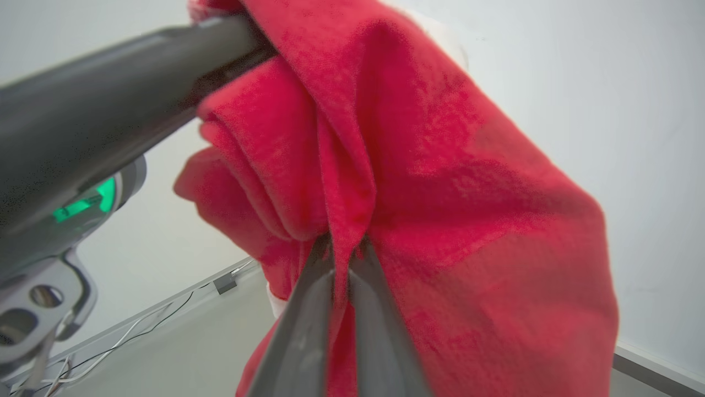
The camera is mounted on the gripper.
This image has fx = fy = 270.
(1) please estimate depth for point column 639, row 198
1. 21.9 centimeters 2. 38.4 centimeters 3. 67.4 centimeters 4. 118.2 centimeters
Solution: 2.
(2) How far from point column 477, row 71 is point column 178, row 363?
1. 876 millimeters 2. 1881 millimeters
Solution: 1.
